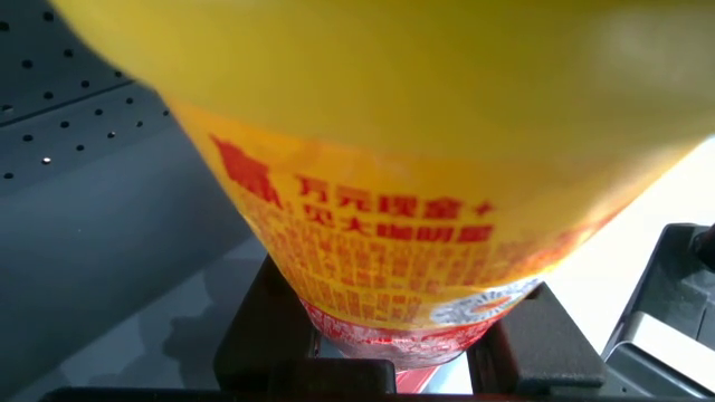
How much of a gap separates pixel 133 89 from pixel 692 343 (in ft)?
1.781

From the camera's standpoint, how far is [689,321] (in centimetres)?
34.6

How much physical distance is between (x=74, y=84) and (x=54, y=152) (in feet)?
0.187

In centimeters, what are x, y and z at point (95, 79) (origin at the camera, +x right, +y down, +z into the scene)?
(-20.5, -9.9, 28.3)

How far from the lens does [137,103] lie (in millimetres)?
314

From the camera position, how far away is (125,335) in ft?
0.754

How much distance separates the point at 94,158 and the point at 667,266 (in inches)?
22.51

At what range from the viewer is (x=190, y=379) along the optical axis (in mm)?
223

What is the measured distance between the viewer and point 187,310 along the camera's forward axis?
0.246 metres

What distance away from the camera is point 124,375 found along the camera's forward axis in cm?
21.6

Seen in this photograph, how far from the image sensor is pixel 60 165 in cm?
29.2

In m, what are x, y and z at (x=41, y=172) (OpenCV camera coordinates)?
(-0.248, -0.026, 0.285)

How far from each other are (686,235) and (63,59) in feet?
2.047

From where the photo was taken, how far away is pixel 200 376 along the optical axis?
0.744ft

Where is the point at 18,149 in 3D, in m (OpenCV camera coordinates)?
(-0.252, -0.043, 0.270)

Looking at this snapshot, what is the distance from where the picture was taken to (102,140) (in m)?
0.306
